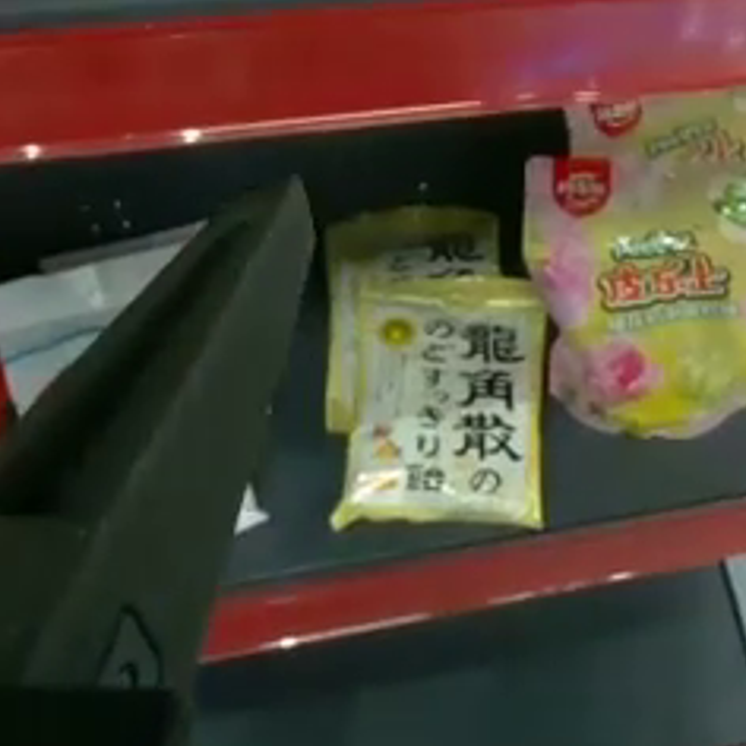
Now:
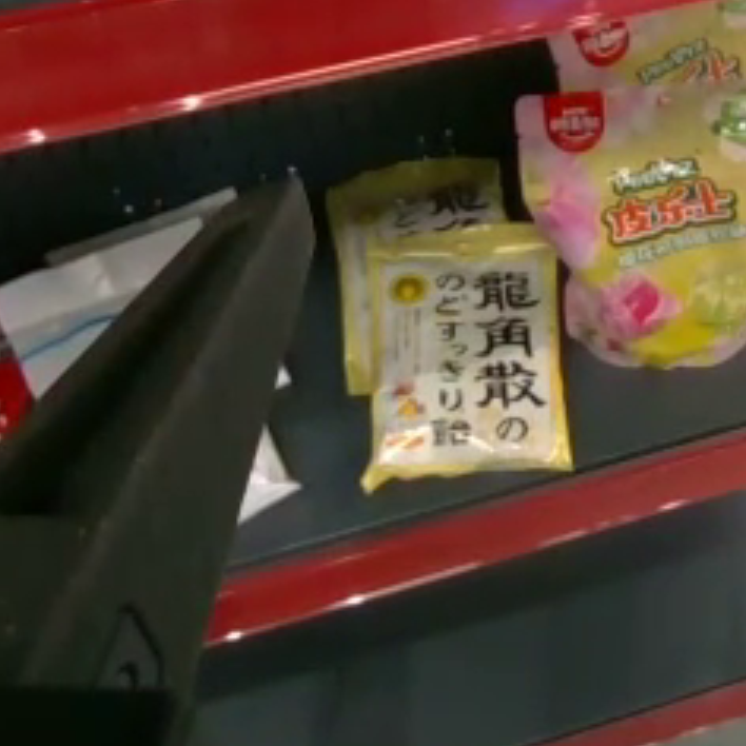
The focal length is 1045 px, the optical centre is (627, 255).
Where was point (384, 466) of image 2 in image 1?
[354, 505]
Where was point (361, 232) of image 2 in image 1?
[356, 271]
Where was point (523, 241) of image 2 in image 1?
[515, 297]
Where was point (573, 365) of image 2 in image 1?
[552, 423]
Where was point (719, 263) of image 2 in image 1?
[705, 338]
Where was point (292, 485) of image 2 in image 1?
[261, 515]
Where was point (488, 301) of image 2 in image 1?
[474, 352]
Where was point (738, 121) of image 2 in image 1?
[739, 202]
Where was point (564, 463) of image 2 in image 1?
[533, 520]
